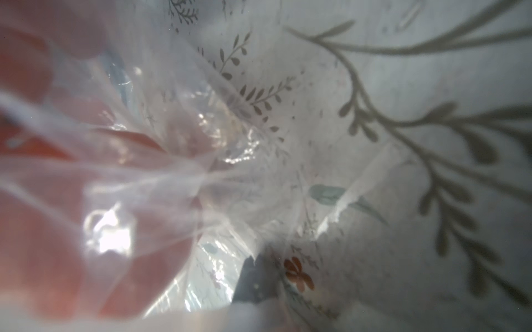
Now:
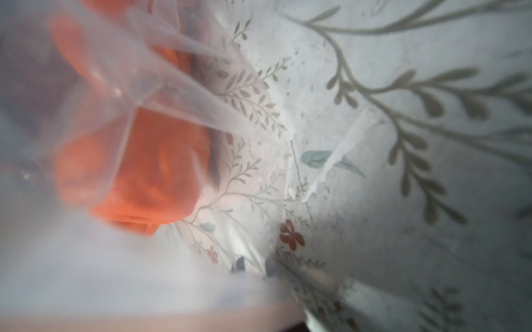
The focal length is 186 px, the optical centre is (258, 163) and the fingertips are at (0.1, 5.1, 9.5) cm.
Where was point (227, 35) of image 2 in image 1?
[226, 49]
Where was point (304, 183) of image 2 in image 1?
[313, 220]
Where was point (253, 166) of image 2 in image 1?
[255, 193]
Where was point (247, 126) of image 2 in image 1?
[249, 148]
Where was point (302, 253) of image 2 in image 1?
[311, 298]
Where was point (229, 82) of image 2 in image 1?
[229, 99]
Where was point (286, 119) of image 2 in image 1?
[291, 146]
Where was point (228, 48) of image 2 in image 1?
[227, 63]
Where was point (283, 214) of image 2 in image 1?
[289, 249]
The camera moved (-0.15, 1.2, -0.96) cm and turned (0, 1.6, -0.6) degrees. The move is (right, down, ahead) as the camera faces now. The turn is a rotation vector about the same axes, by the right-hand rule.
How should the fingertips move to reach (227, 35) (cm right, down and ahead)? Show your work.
In image 1: (226, 49)
Lens distortion: small, but non-square pixels can throw off triangulation
Depth ~ 10.5 cm
Right of the camera ~ -1.7 cm
Down from the camera ~ -6.7 cm
From the fingertips = (right, down, depth) - fingertips = (-1.7, -6.7, 10.5) - (0.1, 5.1, 9.5) = (-1.8, -11.8, 1.0) cm
Between the fingers? no
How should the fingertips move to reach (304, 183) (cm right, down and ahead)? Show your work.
In image 1: (313, 220)
Lens distortion: small
Corrected for the turn = (313, 220) rotated by (0, -1.6, 0.6) degrees = (307, 220)
Disparity in y = 220 - 183 = 37 px
Pixels from centre = 220 - 163 = 57 px
Depth = (focal length * move down - pixels from centre * move ahead) / disparity = (186 * 1.2 - 57 * (-0.96)) / 37 = (223.2 - (-54.72)) / 37 = 277.92 / 37 = 7.5 cm
Right of the camera = (x - centre x) * depth / focal length = (304 - 258) * 7.5 / 186 = 1.9 cm
Down from the camera = (y - centre y) * depth / focal length = (183 - 163) * 7.5 / 186 = 0.8 cm
From the fingertips = (right, down, depth) - fingertips = (1.9, 0.8, 7.5) - (0.1, 5.1, 9.5) = (1.8, -4.3, -2.0) cm
Between the fingers? no
